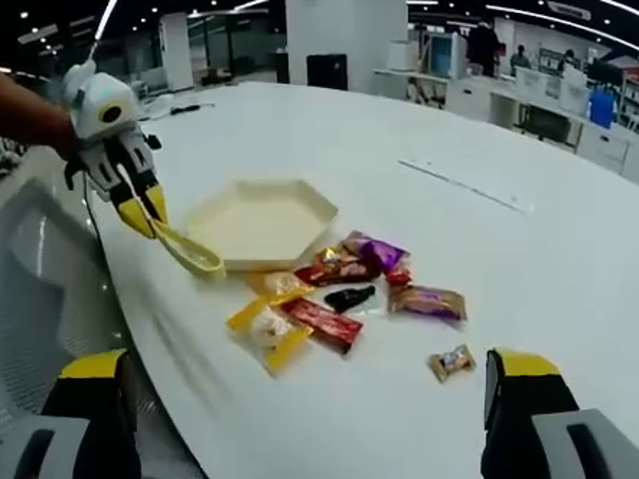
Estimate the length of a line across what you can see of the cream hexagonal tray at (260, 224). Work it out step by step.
True size ≈ 20.7 cm
Edge pixels: (185, 225), (329, 225)
Apparent size = 329 − 185 = 144 px
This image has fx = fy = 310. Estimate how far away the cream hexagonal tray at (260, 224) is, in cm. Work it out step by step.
Distance from the camera = focal length × true size / apparent size = 310 × 20.7 / 144 = 44.6 cm
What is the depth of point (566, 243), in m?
0.37
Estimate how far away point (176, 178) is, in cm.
61.2
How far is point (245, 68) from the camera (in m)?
5.55
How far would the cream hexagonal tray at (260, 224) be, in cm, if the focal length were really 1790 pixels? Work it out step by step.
Distance from the camera = focal length × true size / apparent size = 1790 × 20.7 / 144 = 257.3 cm
